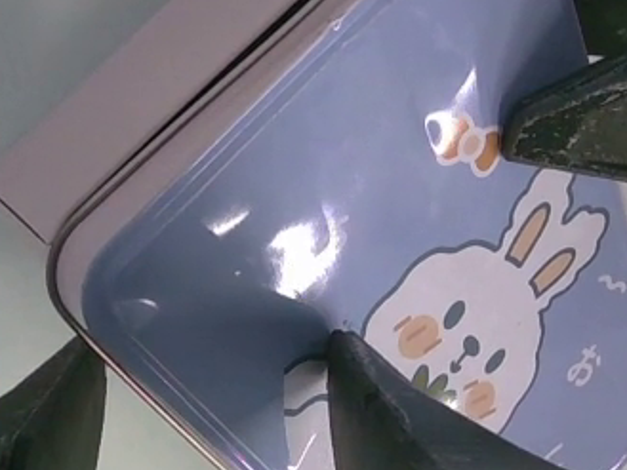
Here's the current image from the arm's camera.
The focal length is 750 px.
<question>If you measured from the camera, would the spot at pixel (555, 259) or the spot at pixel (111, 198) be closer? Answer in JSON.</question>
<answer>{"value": "spot at pixel (111, 198)"}</answer>
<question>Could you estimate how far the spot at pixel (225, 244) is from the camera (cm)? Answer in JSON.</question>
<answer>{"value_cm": 12.5}</answer>
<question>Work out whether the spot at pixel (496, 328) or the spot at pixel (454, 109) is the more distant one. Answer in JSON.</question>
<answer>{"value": "spot at pixel (496, 328)"}</answer>
